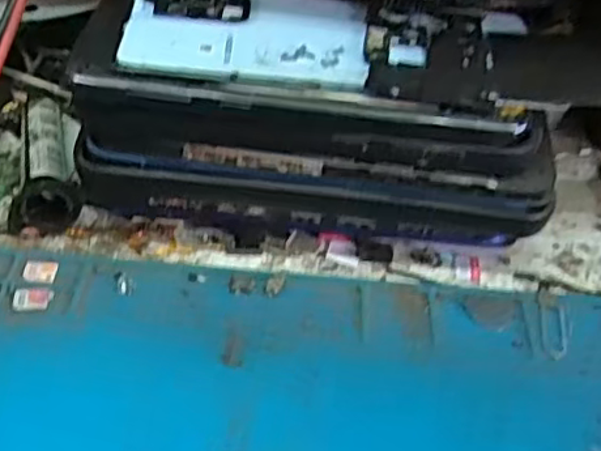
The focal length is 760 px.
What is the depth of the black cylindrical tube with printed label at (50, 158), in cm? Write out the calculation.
Endpoints: (60, 104), (40, 236)
Actual span ≈ 5.6 cm
Span in pixels = √((60 − 40)² + (236 − 104)²) = 134 px
Depth = focal length × actual span / span in pixels = 760 × 5.6 / 134 = 31.8 cm
